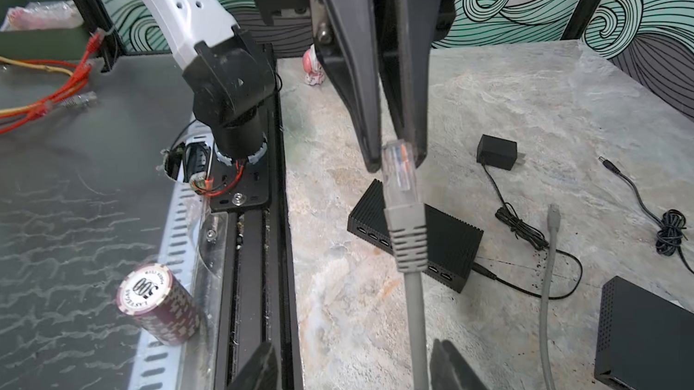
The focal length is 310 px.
Depth-wise, along the approach, the small black switch box at pixel (x=454, y=242) lies in front of the fingers by 0.210 m.
Measured left/right from the fingertips, the small black switch box at pixel (x=454, y=242) sits 0.112 m to the right.
